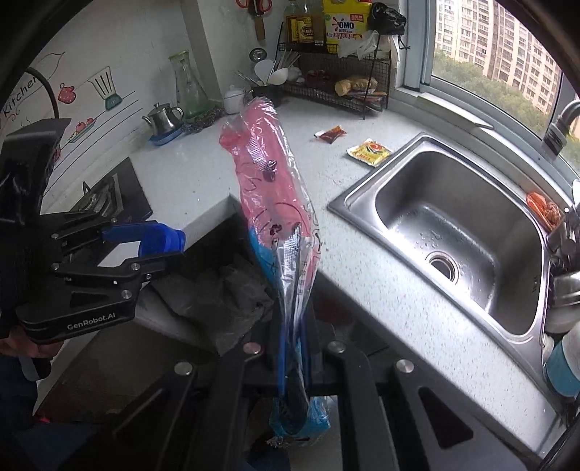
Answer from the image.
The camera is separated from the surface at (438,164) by 0.416 m.
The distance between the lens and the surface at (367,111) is 0.510 m.
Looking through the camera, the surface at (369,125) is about 0.467 m away.
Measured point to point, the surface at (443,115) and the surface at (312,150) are 0.390 m apart.
